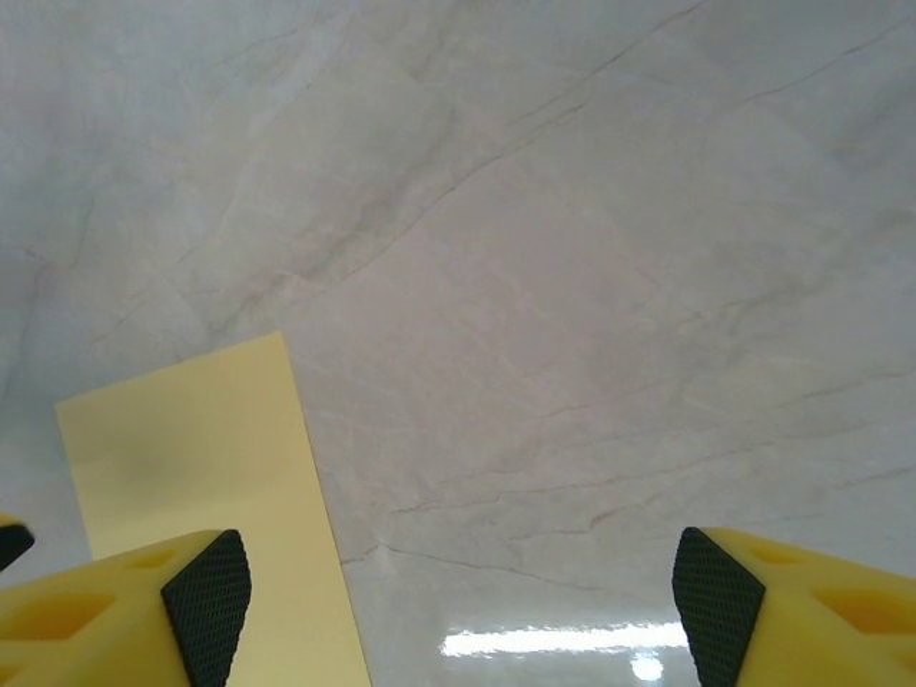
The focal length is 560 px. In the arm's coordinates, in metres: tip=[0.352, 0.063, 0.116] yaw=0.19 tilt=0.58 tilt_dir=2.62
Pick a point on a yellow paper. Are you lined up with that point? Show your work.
Yellow paper: pixel (195, 444)
Going straight down, the gripper lands at: (600, 422)
Offset right in the picture ≈ -0.203 m
Offset up in the picture ≈ -0.030 m
Picture right, in the arm's axes = (cos(yaw), sin(yaw)) = (cos(0.19), sin(0.19)) = (0.982, 0.189)
Picture up, in the arm's axes = (-sin(yaw), cos(yaw)) = (-0.189, 0.982)
Move = offset right × picture right + offset up × picture up = -0.203 × (0.982, 0.189) + (-0.030) × (-0.189, 0.982) = (-0.194, -0.068) m
New position = tip + move = (0.352, 0.063) + (-0.194, -0.068) = (0.158, -0.005) m
Distance to move = √((-0.194)² + (-0.068)²) = 0.206 m
Lined up (within 0.02 m)? 0.206 ≥ 0.02, so no
